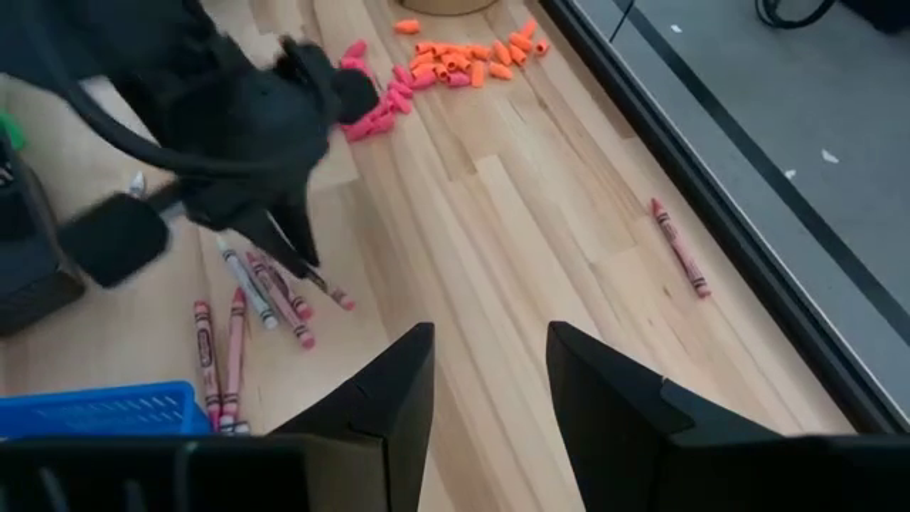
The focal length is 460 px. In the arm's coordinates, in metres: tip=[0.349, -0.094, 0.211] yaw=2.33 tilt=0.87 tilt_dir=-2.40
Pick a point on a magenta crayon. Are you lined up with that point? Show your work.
Magenta crayon: pixel (201, 306)
Where the gripper would land, going straight down: (458, 451)
Gap right in the picture ~ -0.186 m
Gap up in the picture ~ 0.093 m
Picture right, in the arm's axes = (cos(yaw), sin(yaw)) = (cos(2.33), sin(2.33)) = (-0.688, 0.725)
Picture up, in the arm's axes = (-sin(yaw), cos(yaw)) = (-0.725, -0.688)
Move = gap right * picture right + gap up * picture up = -0.186 * (-0.688, 0.725) + 0.093 * (-0.725, -0.688) = (0.061, -0.199) m
Target = tip + move = (0.349, -0.094) + (0.061, -0.199) = (0.410, -0.293) m
Length of the move = sqrt(0.061**2 + (-0.199)**2) = 0.208 m
Lined up (within 0.02 m)? 0.208 >= 0.02, so no
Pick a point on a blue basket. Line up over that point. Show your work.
Blue basket: pixel (150, 410)
Where the gripper would land, going straight down: (458, 451)
Gap right in the picture ~ -0.187 m
Gap up in the picture ~ 0.016 m
Picture right, in the arm's axes = (cos(yaw), sin(yaw)) = (cos(2.33), sin(2.33)) = (-0.688, 0.725)
Picture up, in the arm's axes = (-sin(yaw), cos(yaw)) = (-0.725, -0.688)
Move = gap right * picture right + gap up * picture up = -0.187 * (-0.688, 0.725) + 0.016 * (-0.725, -0.688) = (0.117, -0.147) m
Target = tip + move = (0.349, -0.094) + (0.117, -0.147) = (0.466, -0.241) m
Length of the move = sqrt(0.117**2 + (-0.147)**2) = 0.188 m
Lined up already (within 0.02 m)? 0.188 >= 0.02, so no
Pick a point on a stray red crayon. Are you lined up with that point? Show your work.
Stray red crayon: pixel (697, 279)
Where the gripper would land, going straight down: (458, 451)
Gap right in the picture ~ 0.186 m
Gap up in the picture ~ 0.123 m
Picture right, in the arm's axes = (cos(yaw), sin(yaw)) = (cos(2.33), sin(2.33)) = (-0.688, 0.725)
Picture up, in the arm's axes = (-sin(yaw), cos(yaw)) = (-0.725, -0.688)
Move = gap right * picture right + gap up * picture up = 0.186 * (-0.688, 0.725) + 0.123 * (-0.725, -0.688) = (-0.217, 0.050) m
Target = tip + move = (0.349, -0.094) + (-0.217, 0.050) = (0.132, -0.044) m
Length of the move = sqrt((-0.217)**2 + 0.050**2) = 0.223 m
Lined up (within 0.02 m)? 0.223 >= 0.02, so no
